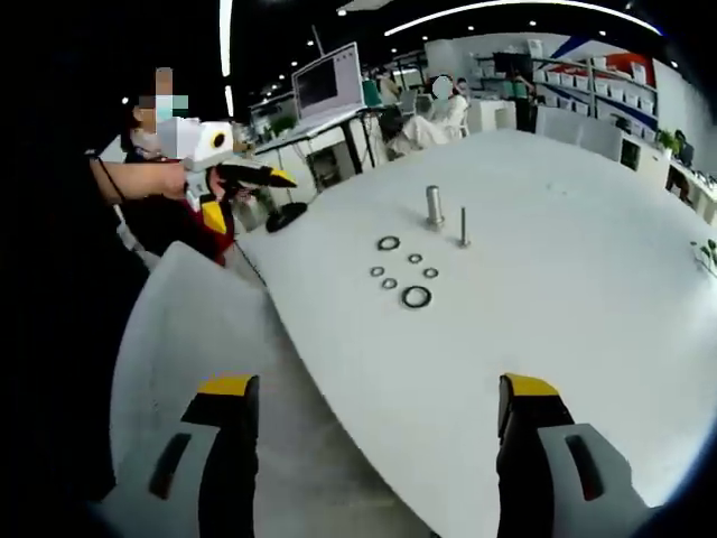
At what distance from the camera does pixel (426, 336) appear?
About 235 millimetres from the camera.
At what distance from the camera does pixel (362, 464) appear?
About 156 millimetres from the camera.
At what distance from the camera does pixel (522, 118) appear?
About 2240 millimetres from the camera.
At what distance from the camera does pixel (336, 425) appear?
About 188 millimetres from the camera.
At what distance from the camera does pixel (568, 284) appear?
About 224 millimetres from the camera.
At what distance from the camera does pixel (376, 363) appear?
About 226 millimetres from the camera.
